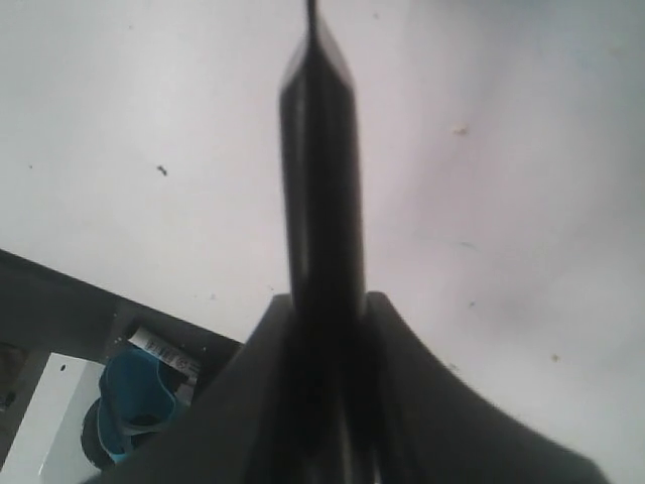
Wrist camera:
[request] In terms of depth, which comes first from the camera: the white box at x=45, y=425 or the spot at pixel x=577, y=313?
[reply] the spot at pixel x=577, y=313
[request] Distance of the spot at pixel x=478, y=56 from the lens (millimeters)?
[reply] ~98 millimeters
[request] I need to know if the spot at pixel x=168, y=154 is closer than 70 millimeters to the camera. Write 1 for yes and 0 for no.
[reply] 0
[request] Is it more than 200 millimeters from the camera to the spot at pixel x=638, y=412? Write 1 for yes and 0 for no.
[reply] 0
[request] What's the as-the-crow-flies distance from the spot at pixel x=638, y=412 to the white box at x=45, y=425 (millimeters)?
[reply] ~470 millimeters
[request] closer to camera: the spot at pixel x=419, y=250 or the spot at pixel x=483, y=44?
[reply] the spot at pixel x=483, y=44
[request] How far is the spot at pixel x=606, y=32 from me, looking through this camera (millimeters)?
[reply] ~90 millimeters
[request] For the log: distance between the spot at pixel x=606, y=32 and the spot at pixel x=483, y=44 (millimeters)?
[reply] ~21 millimeters
